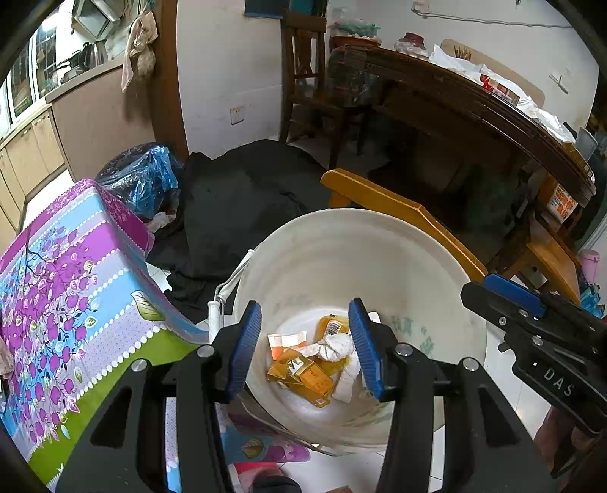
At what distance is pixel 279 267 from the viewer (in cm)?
26.3

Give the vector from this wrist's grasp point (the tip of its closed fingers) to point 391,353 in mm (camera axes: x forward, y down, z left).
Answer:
(-58, 2, -31)

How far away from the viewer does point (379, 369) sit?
6.8cm

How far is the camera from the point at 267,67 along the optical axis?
0.968 meters

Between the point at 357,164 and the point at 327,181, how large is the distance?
1.145m

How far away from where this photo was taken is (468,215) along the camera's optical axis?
3.242ft

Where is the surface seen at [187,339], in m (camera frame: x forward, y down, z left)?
(0.190, 0.085, 0.113)

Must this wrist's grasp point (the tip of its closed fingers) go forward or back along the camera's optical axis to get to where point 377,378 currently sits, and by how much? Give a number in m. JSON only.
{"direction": "back", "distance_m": 0.066}

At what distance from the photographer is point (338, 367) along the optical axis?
0.327 meters

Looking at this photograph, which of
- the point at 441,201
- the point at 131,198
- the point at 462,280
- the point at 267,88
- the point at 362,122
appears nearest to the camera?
the point at 462,280

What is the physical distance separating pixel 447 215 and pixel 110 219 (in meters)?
1.149

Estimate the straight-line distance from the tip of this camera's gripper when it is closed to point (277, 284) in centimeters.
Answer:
15.9

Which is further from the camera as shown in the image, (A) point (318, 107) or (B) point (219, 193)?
(A) point (318, 107)

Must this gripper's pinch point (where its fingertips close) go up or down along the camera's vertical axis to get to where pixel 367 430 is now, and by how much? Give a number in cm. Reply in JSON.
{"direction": "down", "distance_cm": 16.4}

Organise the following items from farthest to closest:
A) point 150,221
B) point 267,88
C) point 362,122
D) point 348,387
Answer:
point 362,122
point 267,88
point 150,221
point 348,387

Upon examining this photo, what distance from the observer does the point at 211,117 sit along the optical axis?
3.042 feet

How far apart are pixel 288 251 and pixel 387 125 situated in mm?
1341

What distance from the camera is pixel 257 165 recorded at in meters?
1.013

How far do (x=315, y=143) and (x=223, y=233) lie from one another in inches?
42.53

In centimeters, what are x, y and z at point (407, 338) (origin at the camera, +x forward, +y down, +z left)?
(31.1, 13.3, -15.5)

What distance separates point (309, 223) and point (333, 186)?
0.365 feet

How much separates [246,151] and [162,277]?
745mm

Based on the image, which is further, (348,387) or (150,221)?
(150,221)

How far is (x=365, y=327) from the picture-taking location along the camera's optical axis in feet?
0.305

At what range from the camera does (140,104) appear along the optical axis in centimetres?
76.6

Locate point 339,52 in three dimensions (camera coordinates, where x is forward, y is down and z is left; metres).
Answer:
(1.075, -1.277, -0.221)

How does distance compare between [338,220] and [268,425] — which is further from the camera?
[338,220]
